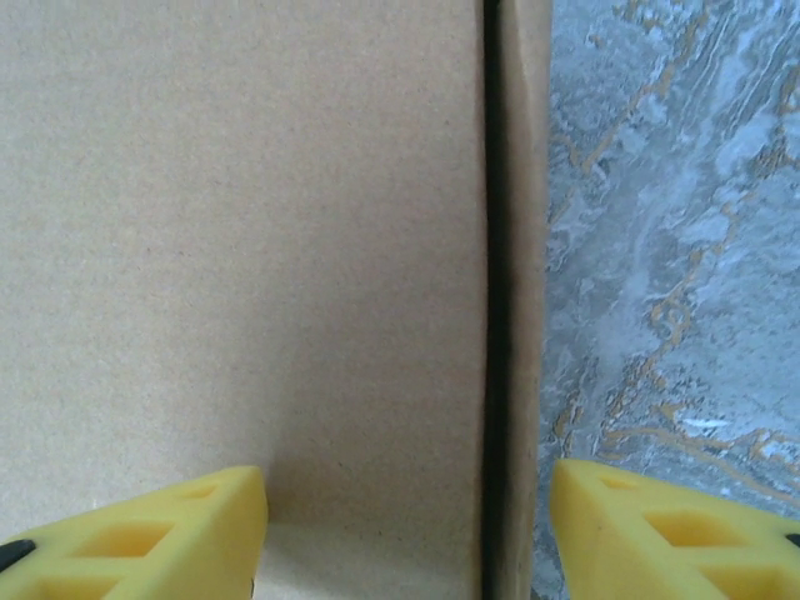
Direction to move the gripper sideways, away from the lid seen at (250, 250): right.
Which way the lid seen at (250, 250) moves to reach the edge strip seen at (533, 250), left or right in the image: right.
